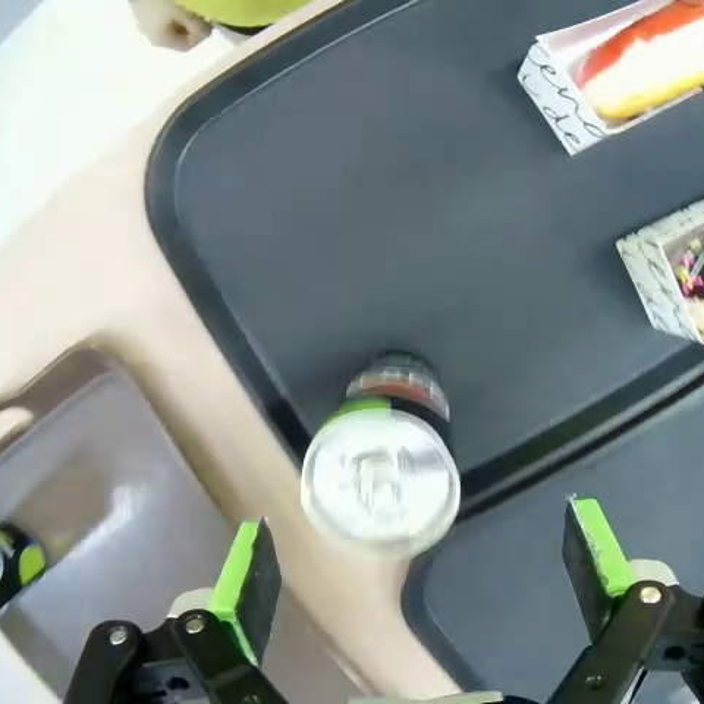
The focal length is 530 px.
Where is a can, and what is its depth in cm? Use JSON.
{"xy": [382, 484], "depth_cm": 16.5}
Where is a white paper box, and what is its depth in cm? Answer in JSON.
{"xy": [646, 250], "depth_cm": 22.4}
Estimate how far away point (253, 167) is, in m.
0.26
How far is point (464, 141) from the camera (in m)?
0.25
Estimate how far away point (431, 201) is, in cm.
25.9
